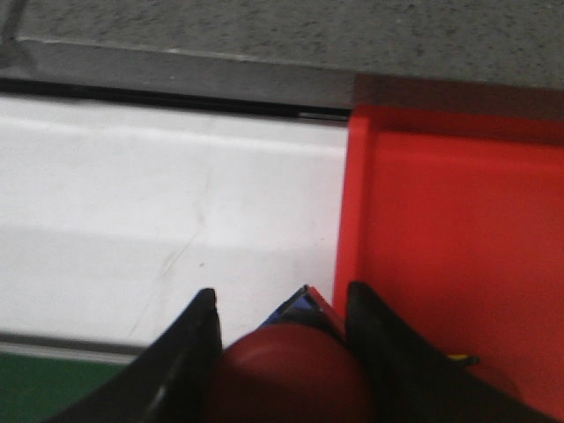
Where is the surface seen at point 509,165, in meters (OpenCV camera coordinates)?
(0.173, -0.027, 0.329)

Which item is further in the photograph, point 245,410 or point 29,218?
point 29,218

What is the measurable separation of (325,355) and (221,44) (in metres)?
0.210

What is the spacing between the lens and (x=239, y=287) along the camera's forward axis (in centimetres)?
30.9

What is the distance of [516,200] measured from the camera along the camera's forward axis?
1.057 ft

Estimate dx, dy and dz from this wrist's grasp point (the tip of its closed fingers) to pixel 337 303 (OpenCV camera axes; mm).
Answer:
(33, 32, 157)

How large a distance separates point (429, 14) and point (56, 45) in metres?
0.220

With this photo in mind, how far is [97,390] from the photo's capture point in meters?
0.069

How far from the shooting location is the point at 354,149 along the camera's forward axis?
0.304m

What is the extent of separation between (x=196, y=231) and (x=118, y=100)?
0.417 ft

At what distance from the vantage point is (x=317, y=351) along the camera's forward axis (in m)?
0.088

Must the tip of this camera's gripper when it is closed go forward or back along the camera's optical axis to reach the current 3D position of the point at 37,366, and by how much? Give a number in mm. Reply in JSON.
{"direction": "forward", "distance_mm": 116}

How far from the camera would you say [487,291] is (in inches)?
12.06

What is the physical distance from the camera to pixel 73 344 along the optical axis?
11.84 inches

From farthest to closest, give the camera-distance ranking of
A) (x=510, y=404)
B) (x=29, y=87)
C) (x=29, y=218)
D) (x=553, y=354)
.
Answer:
(x=29, y=87) > (x=29, y=218) > (x=553, y=354) > (x=510, y=404)

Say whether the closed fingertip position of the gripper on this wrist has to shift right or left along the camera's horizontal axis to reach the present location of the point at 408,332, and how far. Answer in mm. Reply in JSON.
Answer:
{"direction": "right", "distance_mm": 23}

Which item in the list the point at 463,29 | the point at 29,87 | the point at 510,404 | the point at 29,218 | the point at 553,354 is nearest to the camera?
the point at 510,404

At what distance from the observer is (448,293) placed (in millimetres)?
306

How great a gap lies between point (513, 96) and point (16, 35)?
294 mm

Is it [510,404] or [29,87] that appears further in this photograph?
[29,87]

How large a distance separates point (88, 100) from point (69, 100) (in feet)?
0.051

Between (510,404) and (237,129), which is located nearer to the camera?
(510,404)

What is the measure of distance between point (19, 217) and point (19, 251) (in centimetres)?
2.6

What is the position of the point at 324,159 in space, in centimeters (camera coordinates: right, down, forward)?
(3.5, -3.3, 33.4)

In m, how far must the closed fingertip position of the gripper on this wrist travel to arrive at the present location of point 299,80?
0.181

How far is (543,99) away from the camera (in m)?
0.252

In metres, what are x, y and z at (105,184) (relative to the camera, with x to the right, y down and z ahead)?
(-0.132, -0.013, 0.332)
